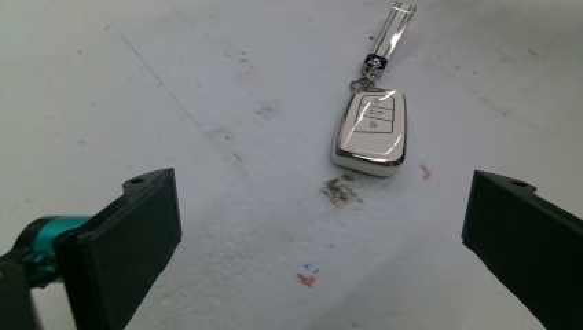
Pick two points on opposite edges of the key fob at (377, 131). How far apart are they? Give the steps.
Real size ≈ 3.9 cm
Edge pixels: (339, 128), (406, 134)
Size in pixels = sqrt((406 - 339)^2 + (134 - 128)^2) = 67 px
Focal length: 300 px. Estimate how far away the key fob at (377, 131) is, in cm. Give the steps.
Depth = focal length * real size / size in pixels = 300 * 3.9 / 67 = 17.5 cm
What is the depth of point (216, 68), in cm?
22.1
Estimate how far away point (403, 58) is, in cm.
24.5
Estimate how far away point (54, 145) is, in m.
0.173
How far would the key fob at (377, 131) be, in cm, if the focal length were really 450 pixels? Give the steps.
Depth = focal length * real size / size in pixels = 450 * 3.9 / 67 = 26.2 cm
